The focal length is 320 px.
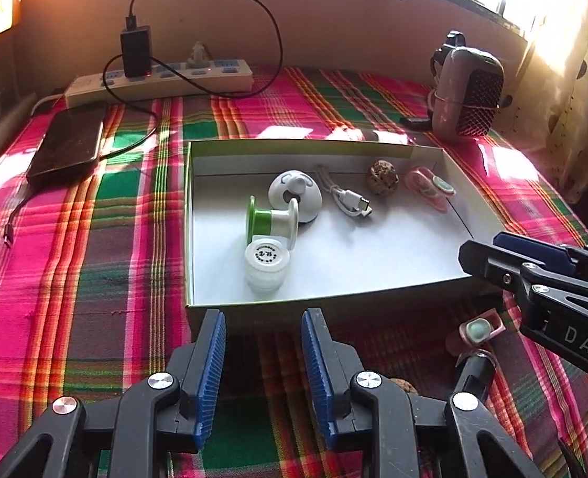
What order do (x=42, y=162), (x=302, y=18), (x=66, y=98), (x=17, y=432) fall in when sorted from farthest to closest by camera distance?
(x=302, y=18) > (x=66, y=98) > (x=42, y=162) > (x=17, y=432)

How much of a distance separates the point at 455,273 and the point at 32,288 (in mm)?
306

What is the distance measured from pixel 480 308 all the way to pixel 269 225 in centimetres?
16.8

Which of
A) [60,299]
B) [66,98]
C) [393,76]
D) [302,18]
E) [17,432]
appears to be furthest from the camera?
[393,76]

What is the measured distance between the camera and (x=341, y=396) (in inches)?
2.96

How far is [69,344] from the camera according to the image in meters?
0.146

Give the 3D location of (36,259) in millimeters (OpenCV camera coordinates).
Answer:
(-184, 15, 178)

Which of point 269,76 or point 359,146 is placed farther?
point 269,76

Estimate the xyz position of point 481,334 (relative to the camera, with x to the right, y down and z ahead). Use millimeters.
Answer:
(116, 58, 168)

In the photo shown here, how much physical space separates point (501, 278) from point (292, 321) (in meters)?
0.110

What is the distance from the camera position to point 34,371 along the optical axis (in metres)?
0.128

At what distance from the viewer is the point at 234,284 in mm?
193

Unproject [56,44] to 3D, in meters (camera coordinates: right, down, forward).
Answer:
(-0.368, -0.314, 0.339)

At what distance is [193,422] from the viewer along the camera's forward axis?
66mm

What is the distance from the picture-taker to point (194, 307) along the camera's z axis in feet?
0.461

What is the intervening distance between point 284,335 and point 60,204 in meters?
0.206

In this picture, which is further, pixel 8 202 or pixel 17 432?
pixel 8 202

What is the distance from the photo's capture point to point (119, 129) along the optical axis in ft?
0.990

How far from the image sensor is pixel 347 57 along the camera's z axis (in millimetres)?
511

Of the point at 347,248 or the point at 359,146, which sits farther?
the point at 359,146

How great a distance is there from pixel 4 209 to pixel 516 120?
0.976 m

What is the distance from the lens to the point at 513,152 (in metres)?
0.433

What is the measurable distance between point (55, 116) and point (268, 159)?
286 millimetres
